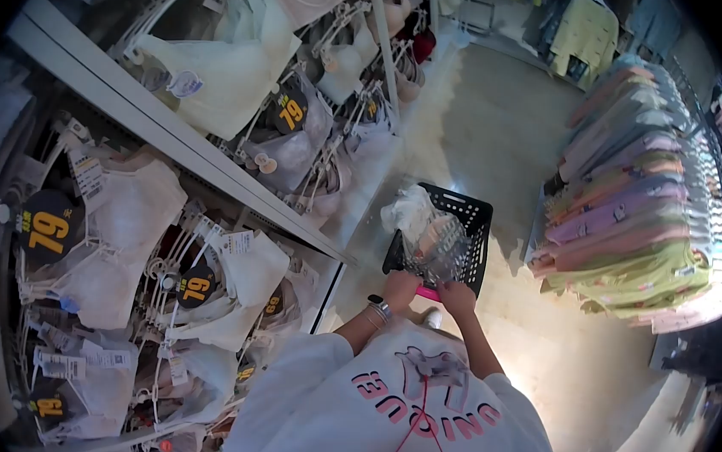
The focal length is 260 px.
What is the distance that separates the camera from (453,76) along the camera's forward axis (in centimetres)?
174.7

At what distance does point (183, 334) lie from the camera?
0.420m

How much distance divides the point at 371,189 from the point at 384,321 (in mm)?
749

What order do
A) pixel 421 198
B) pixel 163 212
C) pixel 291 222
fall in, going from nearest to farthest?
pixel 163 212 < pixel 291 222 < pixel 421 198

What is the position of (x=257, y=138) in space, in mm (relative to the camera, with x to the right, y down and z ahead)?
(-243, -211, 567)

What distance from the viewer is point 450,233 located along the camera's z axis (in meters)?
1.256

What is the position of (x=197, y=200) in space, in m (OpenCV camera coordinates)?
(-0.404, -0.068, 0.562)

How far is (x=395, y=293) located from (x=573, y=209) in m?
0.744

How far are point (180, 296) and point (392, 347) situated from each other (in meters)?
0.400

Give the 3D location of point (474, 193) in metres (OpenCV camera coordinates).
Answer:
(0.701, -0.205, 1.509)

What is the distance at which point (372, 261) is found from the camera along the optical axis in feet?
5.229

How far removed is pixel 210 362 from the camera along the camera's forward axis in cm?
50.0

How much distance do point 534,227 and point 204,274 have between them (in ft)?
5.467

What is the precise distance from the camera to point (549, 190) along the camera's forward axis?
1.203 m

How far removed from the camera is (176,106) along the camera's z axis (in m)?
0.283

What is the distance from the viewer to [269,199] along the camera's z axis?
0.552 metres

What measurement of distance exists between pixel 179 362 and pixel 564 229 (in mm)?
1256

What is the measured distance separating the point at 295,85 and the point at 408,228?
2.290 ft

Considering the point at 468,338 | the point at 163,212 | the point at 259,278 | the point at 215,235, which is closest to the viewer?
the point at 163,212

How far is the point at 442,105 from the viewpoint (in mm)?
1700

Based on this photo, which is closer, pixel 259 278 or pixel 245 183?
pixel 245 183

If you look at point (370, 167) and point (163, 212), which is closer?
point (163, 212)
